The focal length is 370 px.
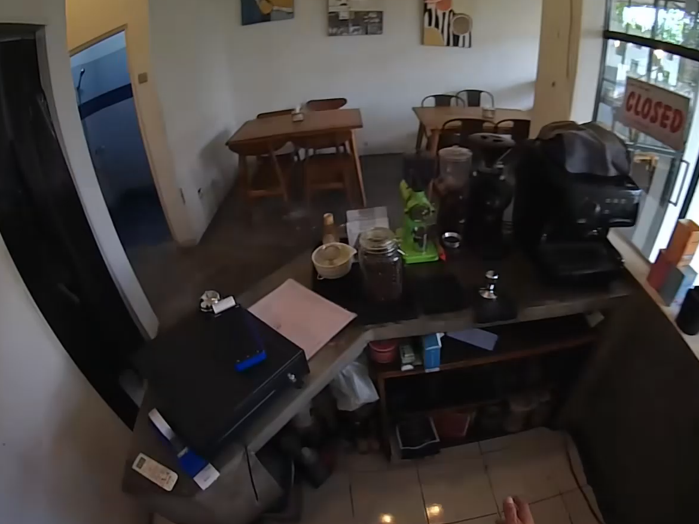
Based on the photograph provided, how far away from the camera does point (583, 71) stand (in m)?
1.08

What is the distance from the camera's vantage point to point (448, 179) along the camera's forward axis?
1.12m

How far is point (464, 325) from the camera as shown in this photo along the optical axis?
948 millimetres

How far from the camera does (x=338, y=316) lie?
96.6cm

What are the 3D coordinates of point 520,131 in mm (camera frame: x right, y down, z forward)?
(1330, -1083, 2590)

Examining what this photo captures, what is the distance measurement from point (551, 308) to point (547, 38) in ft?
3.76

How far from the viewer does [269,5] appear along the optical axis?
9.994 ft

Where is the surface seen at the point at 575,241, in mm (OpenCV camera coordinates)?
(666, -69, 943)

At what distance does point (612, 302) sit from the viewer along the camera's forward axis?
3.139 feet

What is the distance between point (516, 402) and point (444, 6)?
3677 millimetres

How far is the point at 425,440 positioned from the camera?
1285 millimetres

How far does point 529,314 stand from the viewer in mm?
951

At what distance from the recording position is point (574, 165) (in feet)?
2.74

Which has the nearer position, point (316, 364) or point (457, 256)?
point (316, 364)

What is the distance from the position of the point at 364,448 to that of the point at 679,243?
137.7 centimetres

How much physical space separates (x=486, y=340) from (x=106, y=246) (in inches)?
78.12

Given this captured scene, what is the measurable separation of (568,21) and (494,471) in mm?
1846

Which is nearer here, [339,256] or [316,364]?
[316,364]

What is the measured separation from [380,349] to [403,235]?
0.39 m

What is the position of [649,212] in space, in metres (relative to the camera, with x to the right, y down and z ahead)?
(1.764, -0.331, 1.636)
